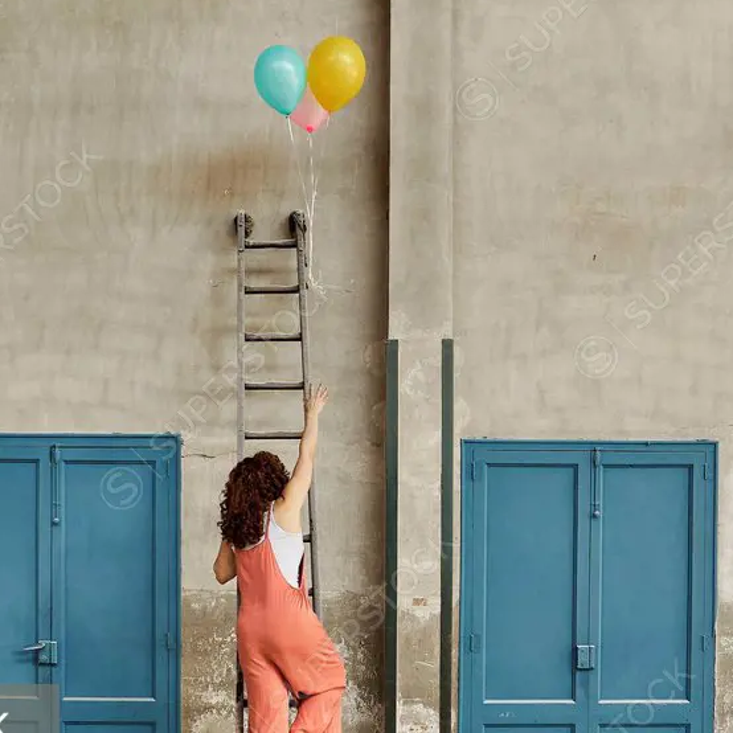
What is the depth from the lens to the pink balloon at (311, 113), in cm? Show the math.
Opposite edges: (314, 96), (295, 126)
True span across the line of sight ~ 15.0 cm
Span in pixels = sqrt((314 - 295)**2 + (126 - 96)**2) = 36 px
Focal length ~ 990 px
Distance = focal length * true span / span in pixels = 990 * 15.0 / 36 = 412.5 cm
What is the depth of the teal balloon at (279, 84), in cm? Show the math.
Opposite edges: (282, 44), (282, 115)
True span across the line of sight ~ 28.7 cm
Span in pixels = 115 - 44 = 71 px
Distance = focal length * true span / span in pixels = 990 * 28.7 / 71 = 400.2 cm
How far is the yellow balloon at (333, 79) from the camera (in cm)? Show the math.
Opposite edges: (334, 35), (334, 112)
True span across the line of sight ~ 31.3 cm
Span in pixels = 112 - 35 = 77 px
Distance = focal length * true span / span in pixels = 990 * 31.3 / 77 = 402.4 cm
